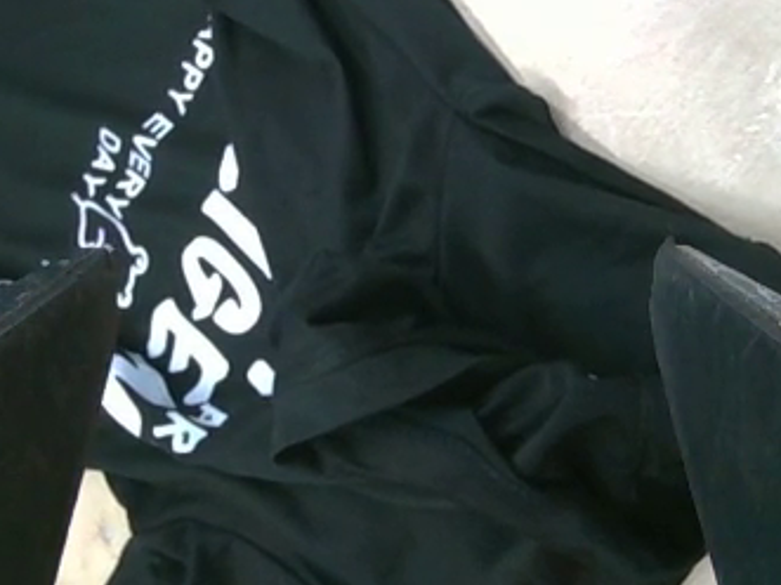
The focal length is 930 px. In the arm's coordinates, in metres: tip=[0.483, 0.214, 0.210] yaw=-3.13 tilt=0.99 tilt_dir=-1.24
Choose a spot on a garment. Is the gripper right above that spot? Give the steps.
Garment: at (74, 1)
Going straight down, the gripper lands at: (613, 231)
Offset right in the picture ≈ -0.256 m
Offset up in the picture ≈ 0.103 m
Picture right, in the arm's axes = (cos(yaw), sin(yaw)) = (cos(-3.13), sin(-3.13)) = (-1.000, -0.012)
Picture up, in the arm's axes = (-sin(yaw), cos(yaw)) = (0.012, -1.000)
Move = offset right * picture right + offset up * picture up = -0.256 * (-1.000, -0.012) + 0.103 * (0.012, -1.000) = (0.257, -0.100) m
Goal = tip + move = (0.483, 0.214) + (0.257, -0.100) = (0.740, 0.114) m
Distance to move = sqrt(0.257^2 + (-0.100)^2) = 0.276 m
Lined up (within 0.02 m)? 0.276 >= 0.02, so no
